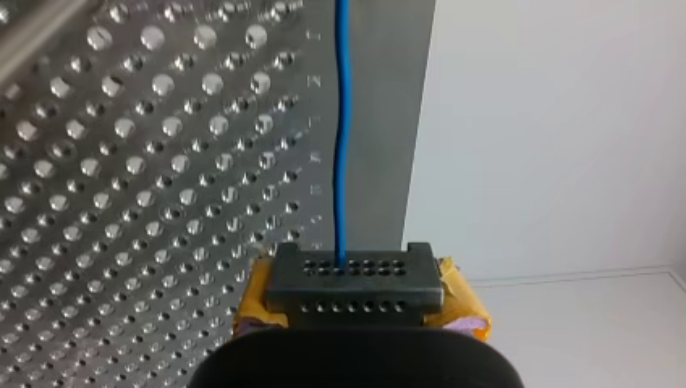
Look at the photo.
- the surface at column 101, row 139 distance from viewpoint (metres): 0.215
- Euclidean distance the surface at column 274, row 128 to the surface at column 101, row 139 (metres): 0.075
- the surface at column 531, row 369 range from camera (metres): 1.114
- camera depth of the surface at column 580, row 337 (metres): 1.185
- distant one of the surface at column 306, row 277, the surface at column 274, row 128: surface at column 274, row 128
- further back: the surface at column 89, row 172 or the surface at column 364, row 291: surface at column 89, row 172
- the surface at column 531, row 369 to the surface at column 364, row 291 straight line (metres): 1.142
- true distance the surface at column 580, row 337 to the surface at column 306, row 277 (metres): 1.252
